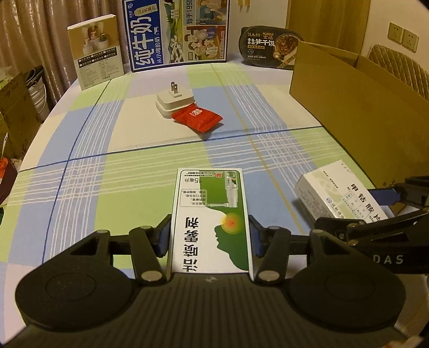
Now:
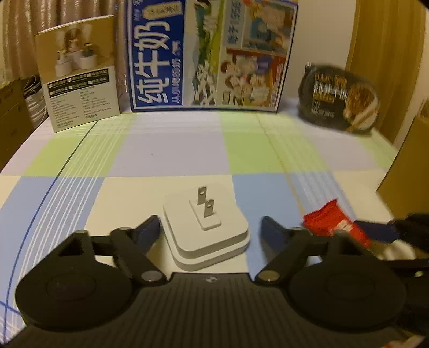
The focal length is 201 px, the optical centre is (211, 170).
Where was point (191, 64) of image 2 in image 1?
[166, 39]
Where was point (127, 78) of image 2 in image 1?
[128, 51]
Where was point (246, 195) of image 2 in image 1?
[198, 94]
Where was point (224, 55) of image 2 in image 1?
[185, 31]
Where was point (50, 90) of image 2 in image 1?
[79, 63]
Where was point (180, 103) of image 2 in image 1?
[161, 63]
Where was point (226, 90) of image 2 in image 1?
[190, 51]
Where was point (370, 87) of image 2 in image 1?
[294, 36]
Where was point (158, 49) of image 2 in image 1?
[145, 32]
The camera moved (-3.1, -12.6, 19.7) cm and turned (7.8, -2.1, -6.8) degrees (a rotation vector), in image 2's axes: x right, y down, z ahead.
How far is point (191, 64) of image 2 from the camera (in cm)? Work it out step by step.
Match in image 1: (166, 39)
Lens distortion: too large to triangulate
Depth ≈ 28.9 cm
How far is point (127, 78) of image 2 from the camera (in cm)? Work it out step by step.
Match in image 1: (128, 51)
Lens distortion: too large to triangulate
Depth ≈ 28.4 cm
